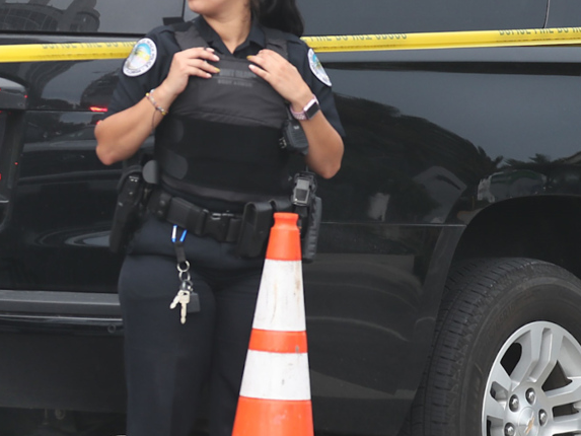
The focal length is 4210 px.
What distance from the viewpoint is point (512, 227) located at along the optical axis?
10.9 meters

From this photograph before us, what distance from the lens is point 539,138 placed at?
1039cm

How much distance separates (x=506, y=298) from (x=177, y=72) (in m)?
1.59

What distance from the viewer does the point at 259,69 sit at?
922 centimetres

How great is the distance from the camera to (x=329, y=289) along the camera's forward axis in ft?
31.9

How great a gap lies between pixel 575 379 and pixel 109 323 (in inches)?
69.4

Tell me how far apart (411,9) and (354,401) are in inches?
40.0

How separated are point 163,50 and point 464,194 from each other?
1.10m

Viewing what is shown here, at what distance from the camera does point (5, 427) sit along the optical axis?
10962 mm

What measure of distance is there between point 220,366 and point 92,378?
0.98 ft

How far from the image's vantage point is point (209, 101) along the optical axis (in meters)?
9.28

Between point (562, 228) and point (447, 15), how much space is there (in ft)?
3.21

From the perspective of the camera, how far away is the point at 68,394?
31.7 feet

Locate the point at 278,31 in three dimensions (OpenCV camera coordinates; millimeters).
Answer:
(-28, -421, 9524)

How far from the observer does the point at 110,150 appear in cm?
928

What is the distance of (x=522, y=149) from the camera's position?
406 inches

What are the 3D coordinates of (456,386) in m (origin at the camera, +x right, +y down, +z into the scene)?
(0.40, 0.41, 10.17)

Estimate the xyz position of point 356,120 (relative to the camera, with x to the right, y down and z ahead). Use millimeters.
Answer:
(154, -228, 9833)
